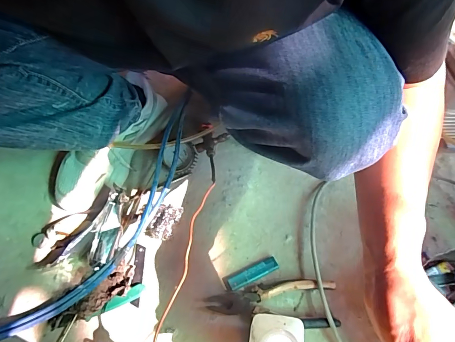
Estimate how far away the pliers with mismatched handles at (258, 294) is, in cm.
49.7
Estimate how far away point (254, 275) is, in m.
0.52
